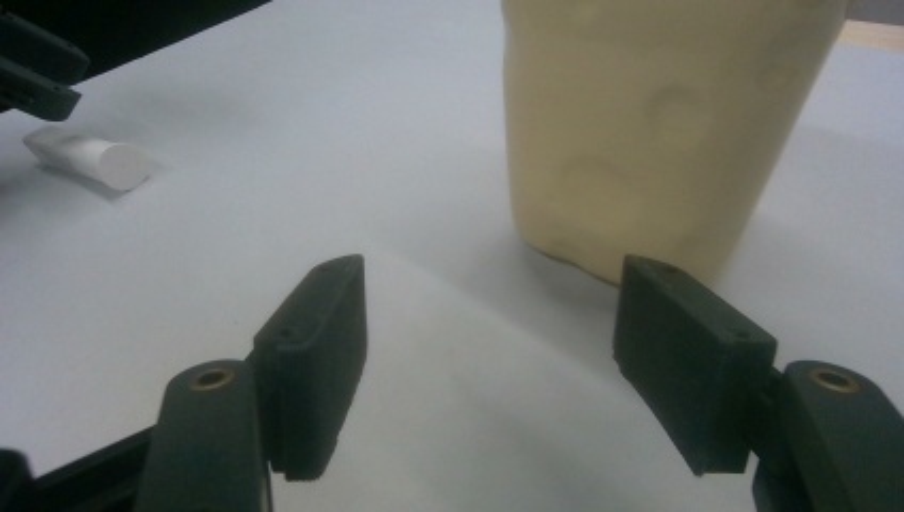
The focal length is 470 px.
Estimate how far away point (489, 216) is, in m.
0.22
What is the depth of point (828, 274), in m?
0.17
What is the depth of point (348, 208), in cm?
23.4
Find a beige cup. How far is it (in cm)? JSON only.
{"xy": [657, 88], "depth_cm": 11.6}
